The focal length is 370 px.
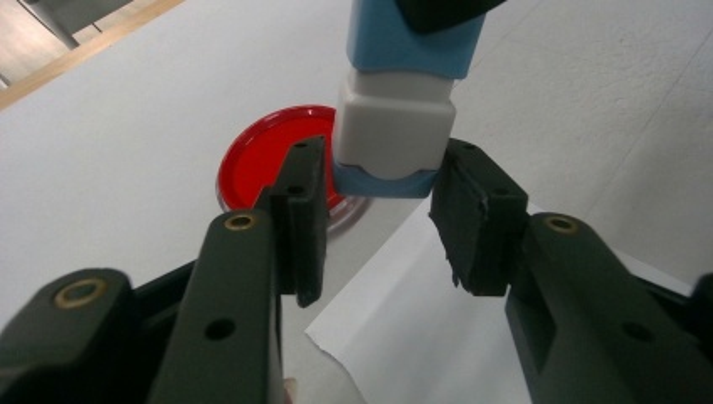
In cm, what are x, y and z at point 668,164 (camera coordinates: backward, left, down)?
(-15.7, -13.5, -1.7)

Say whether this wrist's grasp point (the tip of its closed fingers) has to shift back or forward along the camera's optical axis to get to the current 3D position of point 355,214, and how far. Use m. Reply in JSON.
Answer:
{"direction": "forward", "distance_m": 0.065}

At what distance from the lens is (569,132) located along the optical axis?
17.6 cm

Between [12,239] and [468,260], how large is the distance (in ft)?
0.836

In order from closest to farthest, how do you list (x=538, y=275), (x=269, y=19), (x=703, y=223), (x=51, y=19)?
(x=538, y=275) < (x=703, y=223) < (x=269, y=19) < (x=51, y=19)

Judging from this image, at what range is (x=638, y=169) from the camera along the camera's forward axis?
0.158 meters

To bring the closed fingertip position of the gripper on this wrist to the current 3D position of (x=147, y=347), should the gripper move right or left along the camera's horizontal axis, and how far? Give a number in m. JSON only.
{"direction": "left", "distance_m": 0.039}

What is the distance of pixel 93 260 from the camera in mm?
187

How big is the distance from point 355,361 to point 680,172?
156 mm

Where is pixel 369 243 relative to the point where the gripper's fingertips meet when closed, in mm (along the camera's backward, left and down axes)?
(-55, -1, 23)

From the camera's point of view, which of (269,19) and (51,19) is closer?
(269,19)

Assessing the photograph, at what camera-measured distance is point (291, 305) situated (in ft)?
0.500

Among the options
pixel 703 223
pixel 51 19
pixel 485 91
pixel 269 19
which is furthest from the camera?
pixel 51 19

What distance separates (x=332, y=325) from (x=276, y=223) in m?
0.083

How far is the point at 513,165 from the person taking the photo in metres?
0.171

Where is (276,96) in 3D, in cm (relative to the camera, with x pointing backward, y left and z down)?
(-23.7, 5.2, -6.8)

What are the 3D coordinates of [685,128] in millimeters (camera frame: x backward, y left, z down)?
(-165, -149, -33)

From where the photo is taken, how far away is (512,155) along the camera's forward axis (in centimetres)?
17.5

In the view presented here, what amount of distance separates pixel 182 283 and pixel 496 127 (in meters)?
0.166

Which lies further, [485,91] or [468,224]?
[485,91]

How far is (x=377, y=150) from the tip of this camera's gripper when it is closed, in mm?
29

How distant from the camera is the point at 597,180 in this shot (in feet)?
0.519

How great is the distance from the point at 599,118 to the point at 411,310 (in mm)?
133

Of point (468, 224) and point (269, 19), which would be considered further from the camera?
point (269, 19)

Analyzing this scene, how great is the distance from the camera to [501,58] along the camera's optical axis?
216mm

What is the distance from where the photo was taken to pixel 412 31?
0.064 m

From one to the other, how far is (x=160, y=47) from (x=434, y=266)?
0.297 metres
